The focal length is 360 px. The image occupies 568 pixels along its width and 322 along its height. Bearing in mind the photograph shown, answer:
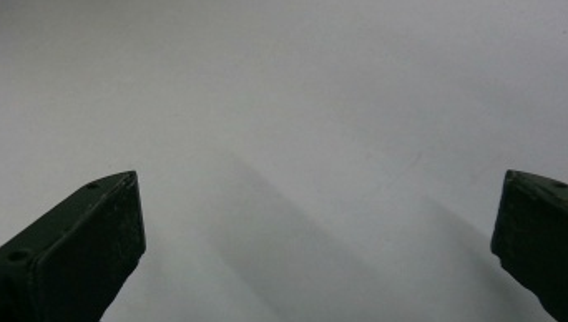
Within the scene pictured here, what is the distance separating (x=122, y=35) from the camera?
0.576 ft

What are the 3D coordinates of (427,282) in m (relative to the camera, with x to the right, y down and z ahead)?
(0.042, 0.036, 0.106)

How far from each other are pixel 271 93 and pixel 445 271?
89mm

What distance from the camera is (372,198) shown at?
120 mm

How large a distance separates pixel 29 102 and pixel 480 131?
19.1 centimetres

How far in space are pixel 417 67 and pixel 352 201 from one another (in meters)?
0.062

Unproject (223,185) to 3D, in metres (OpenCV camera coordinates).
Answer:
(-0.022, 0.009, 0.130)

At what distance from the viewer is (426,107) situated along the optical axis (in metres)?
0.133

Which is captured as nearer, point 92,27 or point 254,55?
point 254,55

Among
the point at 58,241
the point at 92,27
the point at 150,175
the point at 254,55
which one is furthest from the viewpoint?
the point at 92,27

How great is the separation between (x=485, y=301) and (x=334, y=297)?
1.67 inches

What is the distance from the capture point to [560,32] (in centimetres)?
14.0

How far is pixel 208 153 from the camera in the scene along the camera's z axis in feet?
0.451

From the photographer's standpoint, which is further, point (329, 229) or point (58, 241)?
point (329, 229)

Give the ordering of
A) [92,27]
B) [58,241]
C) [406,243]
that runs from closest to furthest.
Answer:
[58,241] < [406,243] < [92,27]

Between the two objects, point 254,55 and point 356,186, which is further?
point 254,55

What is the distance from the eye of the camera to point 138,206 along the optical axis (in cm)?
9.0

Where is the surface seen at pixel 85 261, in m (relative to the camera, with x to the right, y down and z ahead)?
(-0.038, 0.019, 0.068)

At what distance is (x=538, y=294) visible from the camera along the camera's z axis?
76 mm

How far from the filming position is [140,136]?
0.146 m

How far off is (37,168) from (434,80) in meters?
0.162

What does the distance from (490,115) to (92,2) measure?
201mm

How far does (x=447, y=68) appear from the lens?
0.140m
